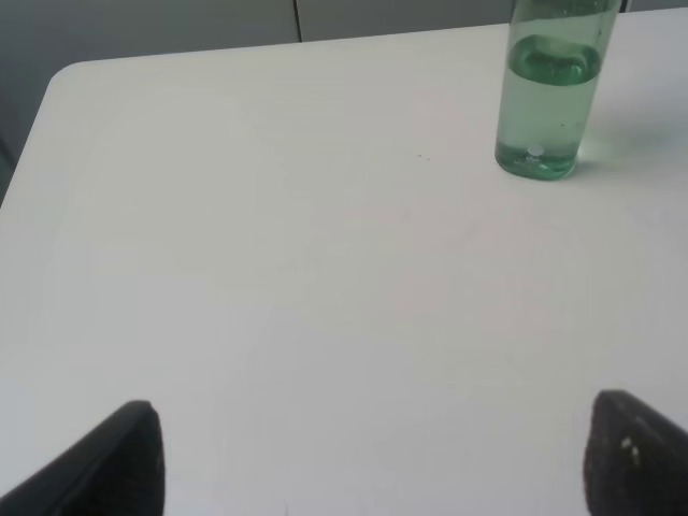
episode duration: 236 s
What depth would a depth sensor at the camera report for the bottle at 548,91?
=> 18.4 inches
which is deeper pixel 170,391 or pixel 471,178
=> Pixel 471,178
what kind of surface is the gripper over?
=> It's over a smooth, plain white tabletop.
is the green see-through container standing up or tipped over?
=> It's standing upright.
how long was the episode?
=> The episode was 236 s long.
quick q: pixel 388,305 farther from cam than pixel 492,55? Write 1 for yes and 0 for no.
=> 0
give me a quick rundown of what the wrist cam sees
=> A mostly empty white tabletop with a translucent green container holding some liquid near the top right. Two dark, blurry gripper fingers show at the bottom corners, and there's a grey background behind the table's far edge.
If I'm looking through this camera, how far away is pixel 581,237?
=> 19.3 inches
